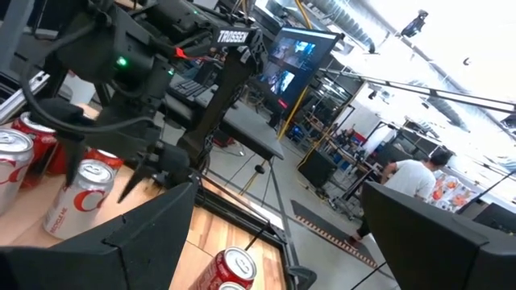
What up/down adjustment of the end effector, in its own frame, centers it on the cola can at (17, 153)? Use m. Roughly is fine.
Down by 0.07 metres.
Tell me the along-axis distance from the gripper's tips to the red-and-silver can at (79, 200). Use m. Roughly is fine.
0.23 metres.
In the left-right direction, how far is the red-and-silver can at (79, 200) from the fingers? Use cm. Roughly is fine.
Left by 27 centimetres.
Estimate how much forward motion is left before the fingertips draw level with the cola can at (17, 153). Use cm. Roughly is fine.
22 centimetres.
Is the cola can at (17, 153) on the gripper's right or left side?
Left.
